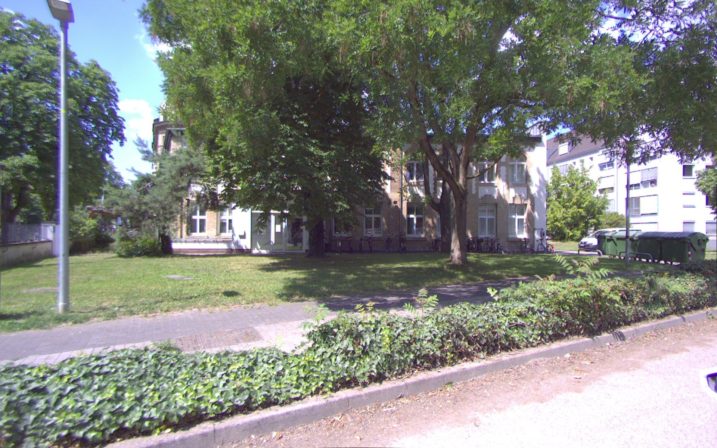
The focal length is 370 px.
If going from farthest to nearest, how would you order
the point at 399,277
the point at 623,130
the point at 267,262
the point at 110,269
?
1. the point at 267,262
2. the point at 110,269
3. the point at 399,277
4. the point at 623,130

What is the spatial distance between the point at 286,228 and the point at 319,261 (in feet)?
39.0

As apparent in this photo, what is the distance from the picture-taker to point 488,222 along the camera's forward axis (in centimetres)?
2610

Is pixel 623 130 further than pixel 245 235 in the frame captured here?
No

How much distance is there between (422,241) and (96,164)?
28.7 metres

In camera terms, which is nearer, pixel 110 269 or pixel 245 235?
pixel 110 269

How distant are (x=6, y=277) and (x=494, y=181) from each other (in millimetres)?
24586

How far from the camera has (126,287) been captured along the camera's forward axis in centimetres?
793

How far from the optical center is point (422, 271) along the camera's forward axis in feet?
34.5

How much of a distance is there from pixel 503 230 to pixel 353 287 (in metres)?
19.9

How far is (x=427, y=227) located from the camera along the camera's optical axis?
25.1 m

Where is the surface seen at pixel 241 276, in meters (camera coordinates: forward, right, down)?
(9.42, -3.08, 1.23)

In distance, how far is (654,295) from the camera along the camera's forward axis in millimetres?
5918

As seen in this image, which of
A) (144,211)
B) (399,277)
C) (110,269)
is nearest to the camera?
(399,277)

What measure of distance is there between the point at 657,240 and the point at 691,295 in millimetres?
11872

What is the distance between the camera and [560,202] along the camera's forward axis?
1584 inches

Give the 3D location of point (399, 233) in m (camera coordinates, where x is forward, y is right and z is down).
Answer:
(25.00, 2.61, 0.44)

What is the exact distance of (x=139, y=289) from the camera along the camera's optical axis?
761cm

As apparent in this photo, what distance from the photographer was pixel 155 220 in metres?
17.5

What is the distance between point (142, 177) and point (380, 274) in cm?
1490

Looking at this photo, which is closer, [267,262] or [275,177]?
[275,177]

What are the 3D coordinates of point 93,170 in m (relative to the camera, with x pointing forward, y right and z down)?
(27.93, -20.37, -4.11)

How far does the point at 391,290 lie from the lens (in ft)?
25.6
